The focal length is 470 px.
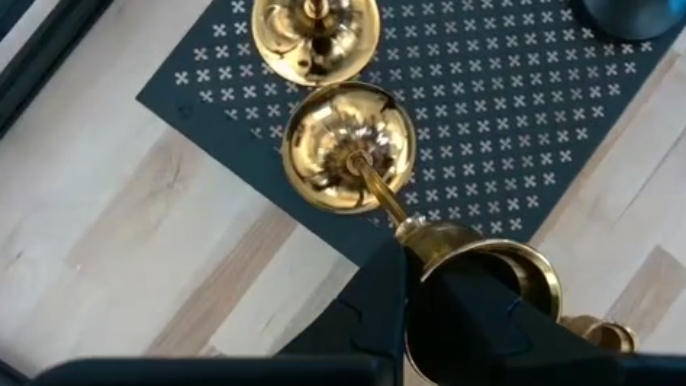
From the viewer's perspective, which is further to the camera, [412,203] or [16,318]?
[16,318]

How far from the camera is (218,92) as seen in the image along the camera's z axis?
25.1cm

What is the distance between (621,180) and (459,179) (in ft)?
0.785

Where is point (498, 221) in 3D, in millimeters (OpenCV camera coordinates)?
(87, 16, 258)

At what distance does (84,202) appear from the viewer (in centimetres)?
38.9

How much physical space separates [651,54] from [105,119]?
1.292ft

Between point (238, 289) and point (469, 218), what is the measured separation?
0.219 m

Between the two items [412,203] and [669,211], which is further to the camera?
[669,211]

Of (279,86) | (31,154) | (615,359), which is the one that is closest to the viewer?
(615,359)

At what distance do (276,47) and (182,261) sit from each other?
222 mm

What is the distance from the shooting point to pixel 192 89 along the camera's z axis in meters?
0.251

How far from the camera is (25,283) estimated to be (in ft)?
1.278

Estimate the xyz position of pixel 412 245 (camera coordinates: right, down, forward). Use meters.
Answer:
(0.015, 0.011, 0.102)

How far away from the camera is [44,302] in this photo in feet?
1.282

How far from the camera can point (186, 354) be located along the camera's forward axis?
0.396 m

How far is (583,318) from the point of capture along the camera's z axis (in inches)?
10.48

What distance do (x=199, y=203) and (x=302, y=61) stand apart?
7.65 inches

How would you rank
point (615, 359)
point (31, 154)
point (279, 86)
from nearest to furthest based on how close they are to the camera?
1. point (615, 359)
2. point (279, 86)
3. point (31, 154)

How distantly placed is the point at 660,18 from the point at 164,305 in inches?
15.82

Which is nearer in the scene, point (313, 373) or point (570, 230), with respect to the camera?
point (313, 373)

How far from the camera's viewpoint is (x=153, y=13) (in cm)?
38.6

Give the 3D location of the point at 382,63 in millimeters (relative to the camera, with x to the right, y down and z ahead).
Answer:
(22, -71, 253)

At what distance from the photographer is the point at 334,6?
9.41 inches
